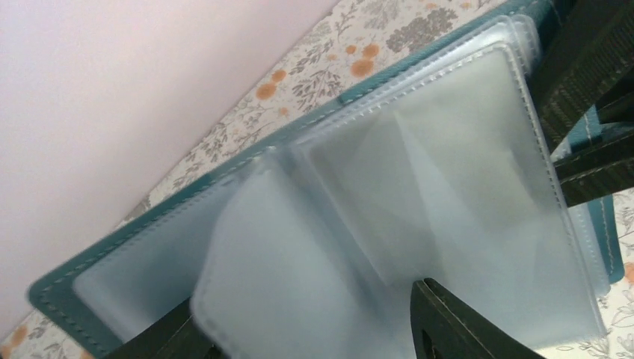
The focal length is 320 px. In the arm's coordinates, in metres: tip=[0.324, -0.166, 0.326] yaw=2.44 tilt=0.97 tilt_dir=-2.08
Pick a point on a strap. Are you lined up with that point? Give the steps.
Strap: pixel (588, 60)
Spot straight below the gripper: (324, 295)
Error right in the picture ≈ 0.067 m
Error up in the picture ≈ 0.037 m
Picture right, in the arm's axes = (cos(yaw), sin(yaw)) = (cos(2.44), sin(2.44)) = (-0.764, 0.645)
Picture up, in the arm's axes = (-sin(yaw), cos(yaw)) = (-0.645, -0.764)
Move = error right × picture right + error up × picture up = 0.067 × (-0.764, 0.645) + 0.037 × (-0.645, -0.764) = (-0.075, 0.015) m
Target = tip + move = (0.324, -0.166) + (-0.075, 0.015) = (0.249, -0.151) m
Distance to move = √((-0.075)² + 0.015²) = 0.076 m
Lined up (within 0.02 m)? 0.076 ≥ 0.02, so no
